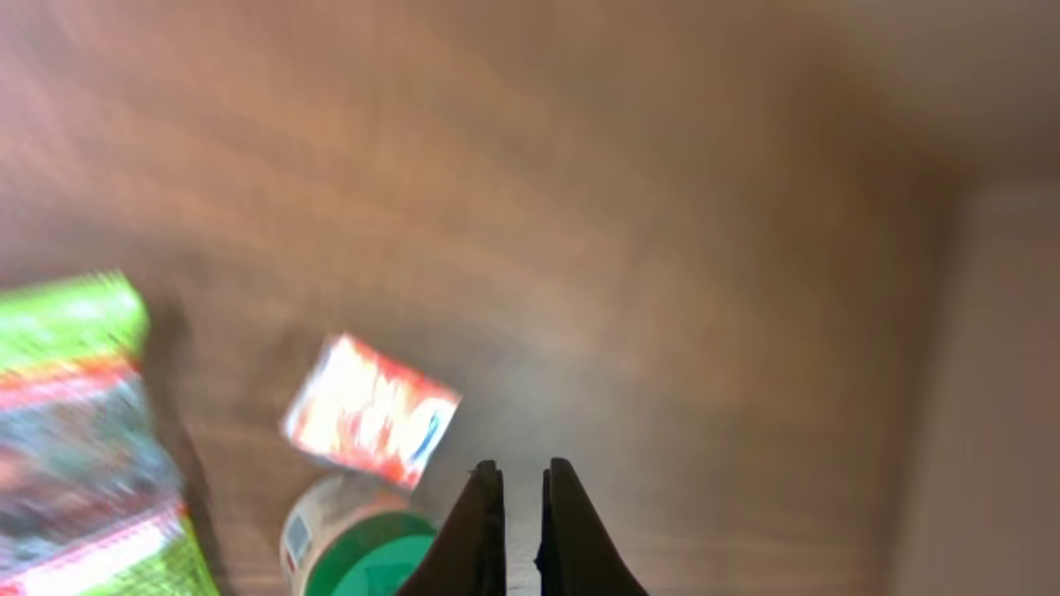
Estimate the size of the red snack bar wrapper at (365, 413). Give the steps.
Actual size ≈ 7.5 cm
Edges: (306, 382), (433, 450)
Size in the image = √((433 - 306)² + (450 - 382)²) = 144 px
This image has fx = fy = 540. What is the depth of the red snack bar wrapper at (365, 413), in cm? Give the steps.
Distance = focal length · actual size / size in the image = 540 · 7.5 / 144 = 28.1 cm
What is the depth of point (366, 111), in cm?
28.5
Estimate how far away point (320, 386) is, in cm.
25.4
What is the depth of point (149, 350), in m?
0.237
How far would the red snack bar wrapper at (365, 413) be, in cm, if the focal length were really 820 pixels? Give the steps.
Distance = focal length · actual size / size in the image = 820 · 7.5 / 144 = 42.7 cm
